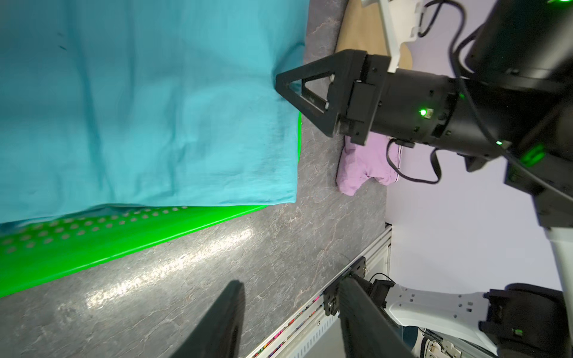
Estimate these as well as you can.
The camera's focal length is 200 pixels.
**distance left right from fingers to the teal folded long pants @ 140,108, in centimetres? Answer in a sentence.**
Taken left-right from the claw, the teal folded long pants @ 140,108 is located 11.0 cm left.

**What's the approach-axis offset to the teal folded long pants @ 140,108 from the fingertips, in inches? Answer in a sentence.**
Along where the gripper points, the separation between its tips and the teal folded long pants @ 140,108 is 3.7 in.

